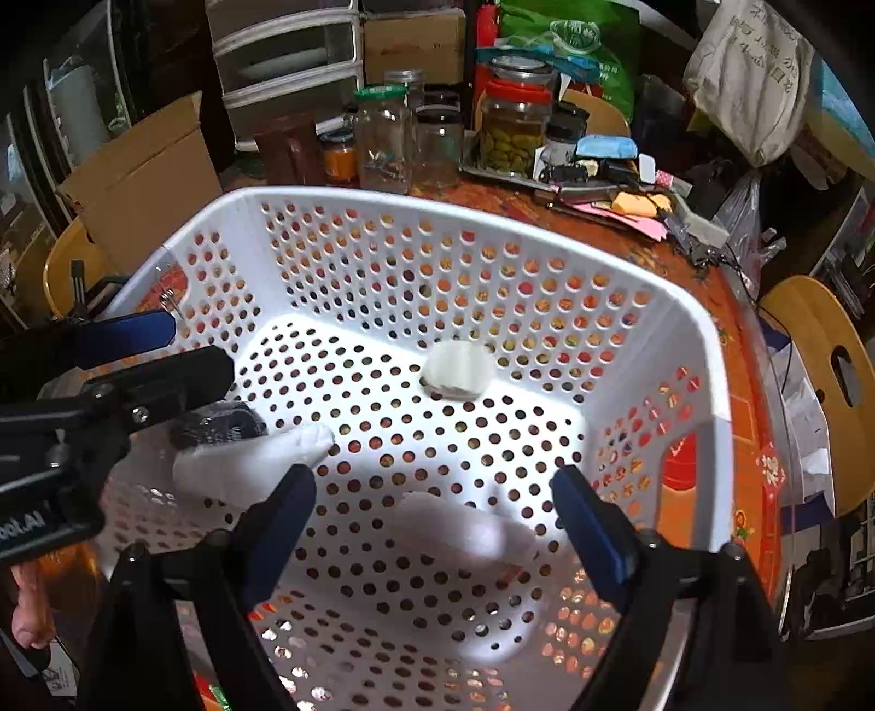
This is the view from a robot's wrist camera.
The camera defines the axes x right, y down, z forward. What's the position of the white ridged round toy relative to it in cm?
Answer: (1.8, -0.5, 23.0)
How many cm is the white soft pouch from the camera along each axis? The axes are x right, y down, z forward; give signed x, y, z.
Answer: (-10.7, 5.1, 16.5)
